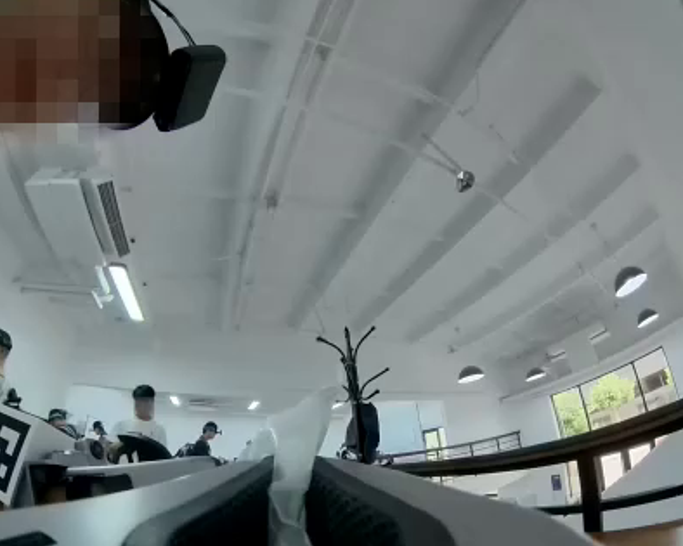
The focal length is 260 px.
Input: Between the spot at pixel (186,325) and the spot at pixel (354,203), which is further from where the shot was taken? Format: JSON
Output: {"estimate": "spot at pixel (186,325)"}
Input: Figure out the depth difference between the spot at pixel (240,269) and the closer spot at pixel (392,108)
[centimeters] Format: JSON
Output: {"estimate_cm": 93}
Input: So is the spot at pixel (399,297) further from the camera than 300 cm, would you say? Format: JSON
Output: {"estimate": true}
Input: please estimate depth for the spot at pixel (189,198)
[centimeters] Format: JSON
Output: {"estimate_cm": 285}
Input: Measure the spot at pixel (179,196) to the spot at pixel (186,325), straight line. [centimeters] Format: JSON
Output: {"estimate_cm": 289}
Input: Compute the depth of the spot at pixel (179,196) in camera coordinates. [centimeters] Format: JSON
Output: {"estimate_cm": 279}
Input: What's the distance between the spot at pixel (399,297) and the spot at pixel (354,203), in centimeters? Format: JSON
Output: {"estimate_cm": 248}
